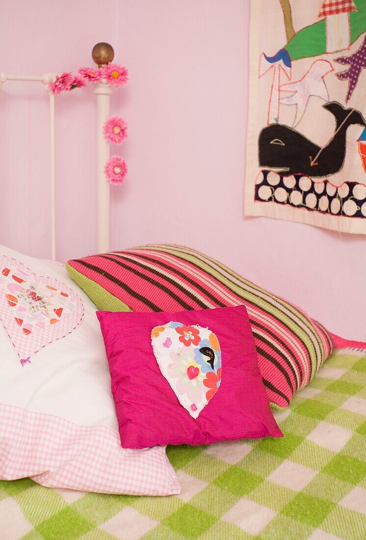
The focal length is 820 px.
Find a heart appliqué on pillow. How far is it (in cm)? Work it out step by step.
Position in the image: (189, 363)
Edge pixels: (171, 320), (205, 405)
Apparent size = √((205 − 171)² + (405 − 320)²) = 92 px
True size ≈ 14.1 cm
Distance from the camera = focal length × true size ÷ apparent size = 820 × 14.1 ÷ 92 = 125.7 cm
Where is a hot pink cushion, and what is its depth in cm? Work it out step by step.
Position in the image: (156, 393)
Edge pixels: (108, 356), (268, 404)
Apparent size = √((268 − 108)² + (404 − 356)²) = 167 px
True size ≈ 25.7 cm
Distance from the camera = focal length × true size ÷ apparent size = 820 × 25.7 ÷ 167 = 126.2 cm
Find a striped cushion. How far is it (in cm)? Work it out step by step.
Position in the image: (208, 289)
Edge pixels: (70, 261), (327, 356)
Apparent size = √((327 − 70)² + (356 − 261)²) = 274 px
True size ≈ 49.1 cm
Distance from the camera = focal length × true size ÷ apparent size = 820 × 49.1 ÷ 274 = 146.9 cm
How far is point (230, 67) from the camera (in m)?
1.841
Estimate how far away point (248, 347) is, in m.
1.354
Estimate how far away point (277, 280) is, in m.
1.850
